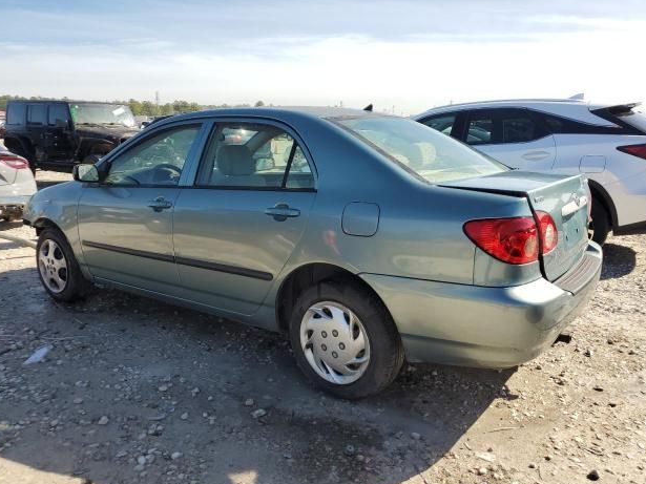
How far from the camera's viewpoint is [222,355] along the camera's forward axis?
377 centimetres

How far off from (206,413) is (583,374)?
2.28 meters

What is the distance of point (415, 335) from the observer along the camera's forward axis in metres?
2.81

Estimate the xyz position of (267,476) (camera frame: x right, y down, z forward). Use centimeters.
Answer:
(-25, 106, 254)

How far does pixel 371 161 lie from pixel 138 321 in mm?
2460

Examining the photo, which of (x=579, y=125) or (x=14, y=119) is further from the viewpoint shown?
(x=14, y=119)

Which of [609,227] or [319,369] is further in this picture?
[609,227]

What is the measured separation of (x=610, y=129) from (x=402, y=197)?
395cm

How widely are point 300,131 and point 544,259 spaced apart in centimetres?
151

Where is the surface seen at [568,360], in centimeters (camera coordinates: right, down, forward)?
(160, 77, 363)

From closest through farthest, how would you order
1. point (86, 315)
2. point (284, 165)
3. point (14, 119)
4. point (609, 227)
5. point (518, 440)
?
point (518, 440)
point (284, 165)
point (86, 315)
point (609, 227)
point (14, 119)

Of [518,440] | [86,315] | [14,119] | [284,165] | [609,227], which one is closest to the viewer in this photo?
[518,440]

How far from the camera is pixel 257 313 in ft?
11.3

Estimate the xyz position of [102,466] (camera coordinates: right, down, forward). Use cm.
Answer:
(-102, 104, 260)

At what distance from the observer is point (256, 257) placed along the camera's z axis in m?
3.29

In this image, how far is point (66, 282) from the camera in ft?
15.1

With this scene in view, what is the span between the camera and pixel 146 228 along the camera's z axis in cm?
388

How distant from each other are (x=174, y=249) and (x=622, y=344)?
10.3 ft

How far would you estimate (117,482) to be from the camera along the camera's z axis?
8.18 ft

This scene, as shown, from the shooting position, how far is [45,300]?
15.9ft

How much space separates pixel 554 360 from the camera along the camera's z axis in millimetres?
3622

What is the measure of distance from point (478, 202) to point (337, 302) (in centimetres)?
93

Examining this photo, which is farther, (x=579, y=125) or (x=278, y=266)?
(x=579, y=125)
